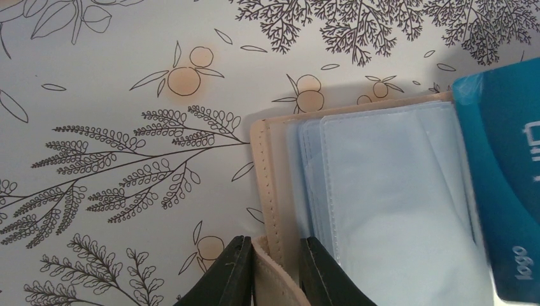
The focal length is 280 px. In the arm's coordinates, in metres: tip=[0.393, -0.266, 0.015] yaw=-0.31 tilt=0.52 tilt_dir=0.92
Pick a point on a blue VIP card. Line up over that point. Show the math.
Blue VIP card: at (495, 94)
Spot straight below the gripper: (276, 251)
Offset right in the picture ~ 0.072 m
Offset up in the picture ~ 0.054 m
Picture right, in the arm's axes = (cos(yaw), sin(yaw)) = (cos(-0.31), sin(-0.31)) = (0.952, -0.305)
Picture up, in the arm's axes = (-sin(yaw), cos(yaw)) = (0.305, 0.952)
Move = offset right * picture right + offset up * picture up = 0.072 * (0.952, -0.305) + 0.054 * (0.305, 0.952) = (0.085, 0.029) m
Target = tip + move = (0.393, -0.266) + (0.085, 0.029) = (0.478, -0.237) m
Distance to move = sqrt(0.085**2 + 0.029**2) = 0.090 m
Lined up already (within 0.02 m)? 0.090 >= 0.02, so no
